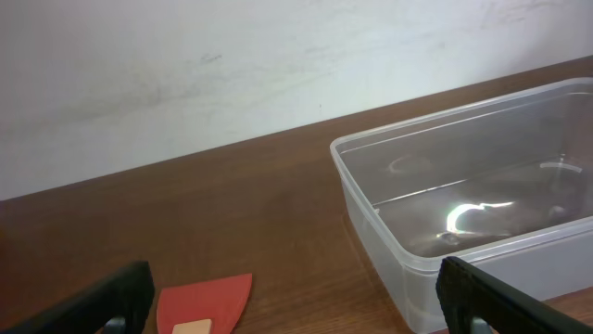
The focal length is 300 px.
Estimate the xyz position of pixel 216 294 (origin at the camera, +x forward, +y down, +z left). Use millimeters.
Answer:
(296, 125, 81)

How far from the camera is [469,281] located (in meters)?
0.078

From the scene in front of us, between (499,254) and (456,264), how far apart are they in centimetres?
12.5

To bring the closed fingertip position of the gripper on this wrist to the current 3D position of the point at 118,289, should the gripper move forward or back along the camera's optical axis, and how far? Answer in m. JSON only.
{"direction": "back", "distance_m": 0.018}

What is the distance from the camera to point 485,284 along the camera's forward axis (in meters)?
0.073

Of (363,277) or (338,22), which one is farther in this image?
(338,22)

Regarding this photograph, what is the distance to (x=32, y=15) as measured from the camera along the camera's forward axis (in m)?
0.470

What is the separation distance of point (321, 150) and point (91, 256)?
1.216 ft

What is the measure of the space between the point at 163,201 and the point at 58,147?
0.267 metres

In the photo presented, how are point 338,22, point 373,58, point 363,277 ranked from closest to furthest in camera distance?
point 363,277
point 338,22
point 373,58

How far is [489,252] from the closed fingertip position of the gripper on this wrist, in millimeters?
146

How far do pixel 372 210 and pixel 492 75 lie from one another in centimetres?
61.5

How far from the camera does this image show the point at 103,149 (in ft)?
1.898

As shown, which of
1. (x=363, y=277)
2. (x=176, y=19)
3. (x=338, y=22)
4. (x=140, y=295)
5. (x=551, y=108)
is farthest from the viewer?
(x=338, y=22)

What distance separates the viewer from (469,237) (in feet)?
1.005

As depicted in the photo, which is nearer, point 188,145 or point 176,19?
point 176,19

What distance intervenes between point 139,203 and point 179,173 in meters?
0.089

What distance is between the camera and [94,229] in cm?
44.6

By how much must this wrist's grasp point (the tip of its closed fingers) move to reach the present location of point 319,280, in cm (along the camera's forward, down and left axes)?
(20.1, 7.7, -2.2)

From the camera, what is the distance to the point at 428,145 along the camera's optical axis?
34.4cm

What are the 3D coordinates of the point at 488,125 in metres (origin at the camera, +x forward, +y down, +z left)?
(0.347, -0.049, -0.222)

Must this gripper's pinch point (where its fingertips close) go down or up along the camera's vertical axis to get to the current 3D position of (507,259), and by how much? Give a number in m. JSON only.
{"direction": "down", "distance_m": 0.023}

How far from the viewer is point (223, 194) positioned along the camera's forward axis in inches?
18.25

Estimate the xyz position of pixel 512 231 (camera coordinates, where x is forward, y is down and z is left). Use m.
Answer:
(0.302, 0.065, -0.218)

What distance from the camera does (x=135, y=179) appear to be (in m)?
0.566

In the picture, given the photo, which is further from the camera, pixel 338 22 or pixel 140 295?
pixel 338 22

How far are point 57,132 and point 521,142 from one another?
74.2cm
